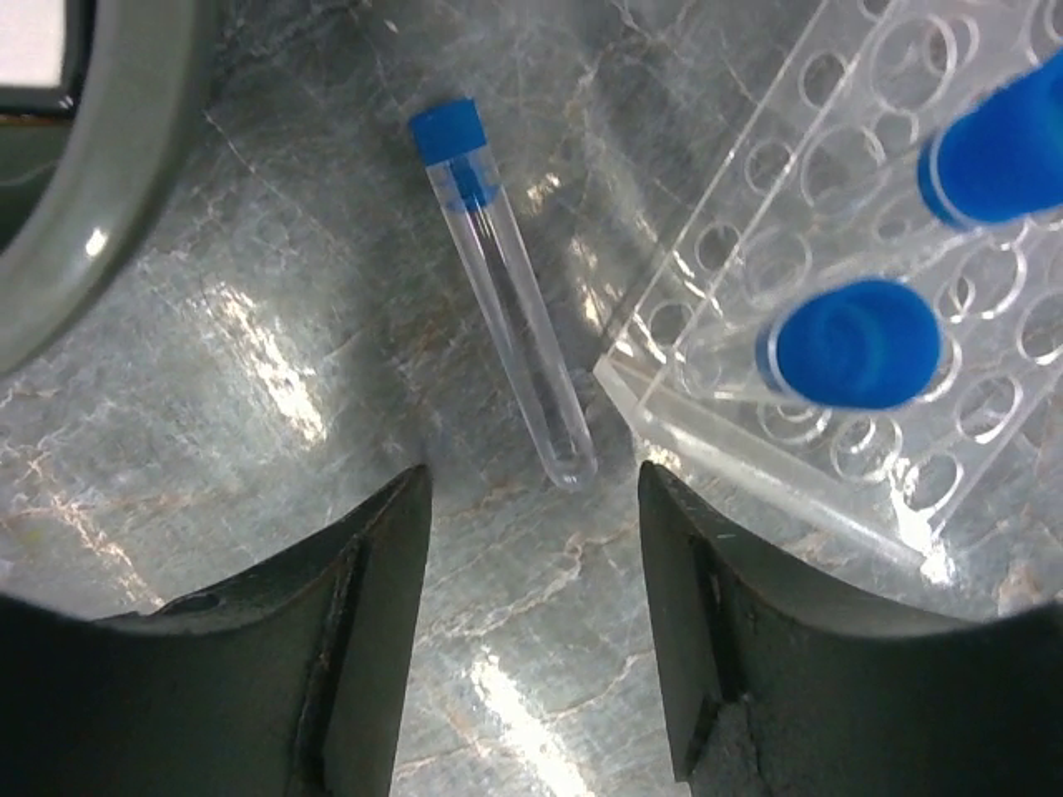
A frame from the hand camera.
How far away from the viewer does the tiny blue-capped tube located at (449, 132) sit, in cm? Spell it out.
Twelve centimetres.
What's the biggest dimension of the tiny blue-capped tube located at (449, 132), in cm? Spell it out.
Nine centimetres.
narrower than 3 centimetres, the tiny blue-capped tube located at (449, 132)?
Yes.
